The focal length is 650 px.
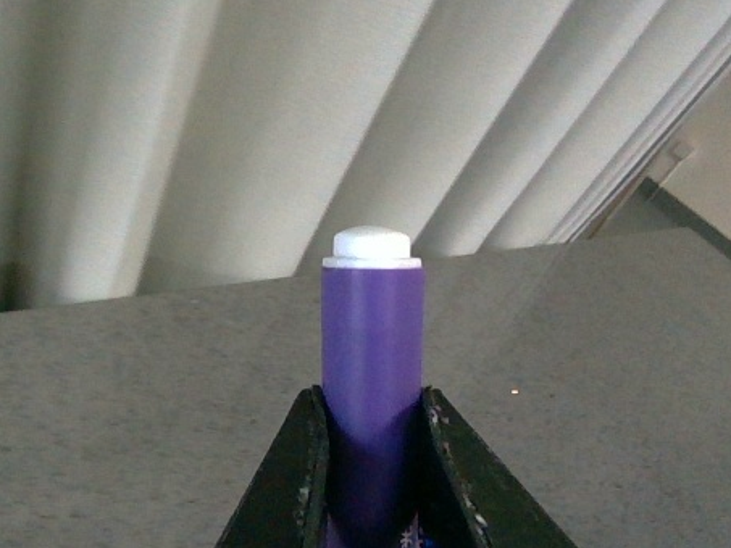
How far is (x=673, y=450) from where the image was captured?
0.60 m

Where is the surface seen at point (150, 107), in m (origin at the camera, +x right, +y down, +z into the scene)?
(-0.118, -0.092, 0.346)

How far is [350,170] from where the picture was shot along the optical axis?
0.52 m

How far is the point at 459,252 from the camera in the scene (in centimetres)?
68.7

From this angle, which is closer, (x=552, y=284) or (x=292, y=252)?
(x=292, y=252)

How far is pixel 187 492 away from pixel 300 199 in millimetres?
228

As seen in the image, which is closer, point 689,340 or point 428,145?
point 428,145

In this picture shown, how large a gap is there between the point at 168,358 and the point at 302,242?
0.15 meters

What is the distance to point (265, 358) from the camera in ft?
1.55

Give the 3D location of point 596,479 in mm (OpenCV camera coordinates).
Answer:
(180, 162, 520)

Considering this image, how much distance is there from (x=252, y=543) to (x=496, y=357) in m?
0.55

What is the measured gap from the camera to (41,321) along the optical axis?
40.8 centimetres

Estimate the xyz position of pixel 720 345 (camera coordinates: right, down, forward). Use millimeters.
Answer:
(432, 88, 824)

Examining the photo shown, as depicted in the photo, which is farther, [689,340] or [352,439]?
[689,340]

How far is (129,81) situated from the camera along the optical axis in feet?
1.12

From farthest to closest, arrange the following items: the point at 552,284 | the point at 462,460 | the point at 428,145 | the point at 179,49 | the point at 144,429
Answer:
the point at 552,284
the point at 428,145
the point at 144,429
the point at 179,49
the point at 462,460

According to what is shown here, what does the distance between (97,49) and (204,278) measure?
0.23 meters

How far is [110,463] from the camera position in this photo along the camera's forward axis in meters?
0.35

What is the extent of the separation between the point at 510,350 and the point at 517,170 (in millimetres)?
169

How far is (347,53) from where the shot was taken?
0.41 m

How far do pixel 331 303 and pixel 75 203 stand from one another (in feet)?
1.16

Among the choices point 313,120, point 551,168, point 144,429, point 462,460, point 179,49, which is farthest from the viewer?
point 551,168

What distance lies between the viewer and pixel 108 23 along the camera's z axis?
32.5cm
